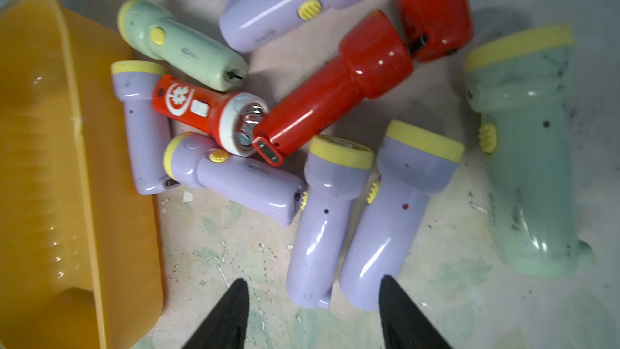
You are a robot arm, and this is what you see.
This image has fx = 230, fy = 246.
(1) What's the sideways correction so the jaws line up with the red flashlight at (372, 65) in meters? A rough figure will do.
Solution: Right 0.04 m.
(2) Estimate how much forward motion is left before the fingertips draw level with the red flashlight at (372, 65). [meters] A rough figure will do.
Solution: About 0.09 m.
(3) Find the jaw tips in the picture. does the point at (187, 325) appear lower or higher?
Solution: Lower.
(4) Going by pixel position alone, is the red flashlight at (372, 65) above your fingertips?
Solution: Yes.
